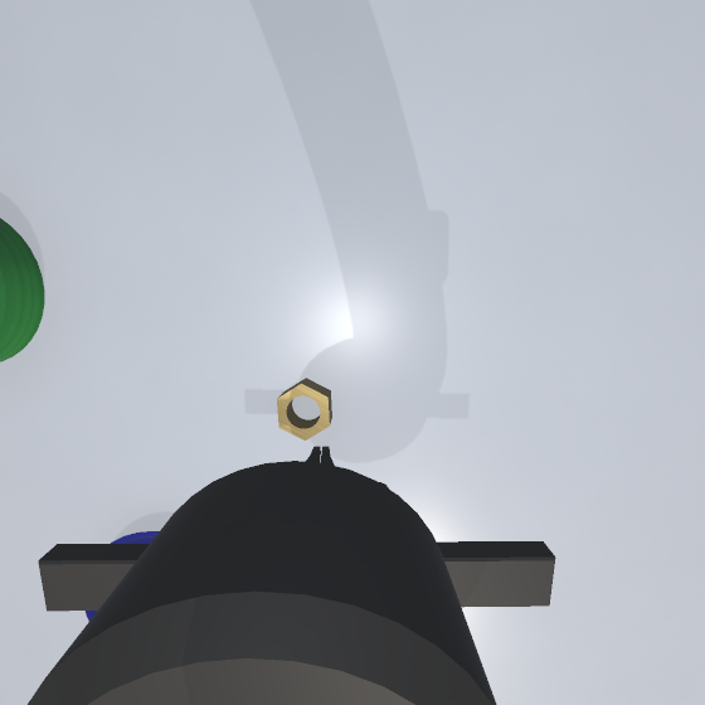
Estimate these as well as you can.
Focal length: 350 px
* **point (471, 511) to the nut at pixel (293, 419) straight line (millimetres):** 110
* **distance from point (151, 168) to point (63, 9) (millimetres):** 80
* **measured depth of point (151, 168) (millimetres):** 172
